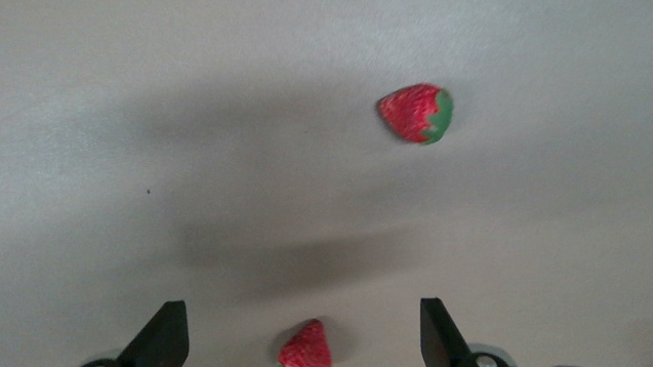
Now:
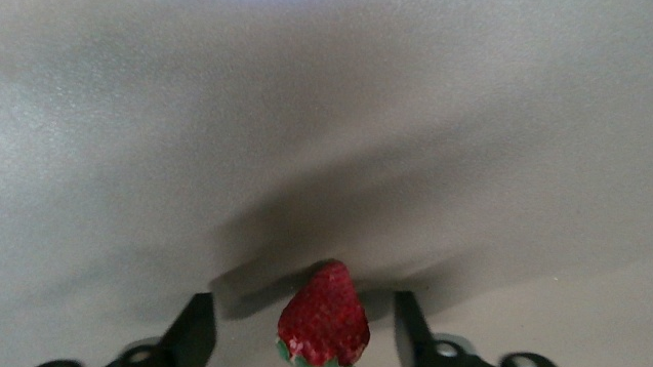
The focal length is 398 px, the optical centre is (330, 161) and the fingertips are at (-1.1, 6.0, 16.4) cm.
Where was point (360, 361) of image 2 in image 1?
out of view
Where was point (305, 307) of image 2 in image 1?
[295, 345]
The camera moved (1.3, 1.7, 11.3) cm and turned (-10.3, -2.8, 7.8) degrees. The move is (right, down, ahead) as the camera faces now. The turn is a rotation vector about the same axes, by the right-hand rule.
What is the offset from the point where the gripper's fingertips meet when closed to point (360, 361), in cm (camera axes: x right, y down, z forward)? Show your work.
Match in image 1: out of view, so can't triangulate
Estimated depth ≈ 17.1 cm
Right of the camera = (x - centre x) · depth / focal length = (360 - 330) · 17.1 / 398 = 1.3 cm
Down from the camera = (y - centre y) · depth / focal length = (361 - 161) · 17.1 / 398 = 8.6 cm
Offset = (right, down, depth) - fingertips = (1.3, 8.6, 17.1) - (-1.1, 6.0, 16.4) = (2.4, 2.6, 0.7) cm
Between the fingers? no
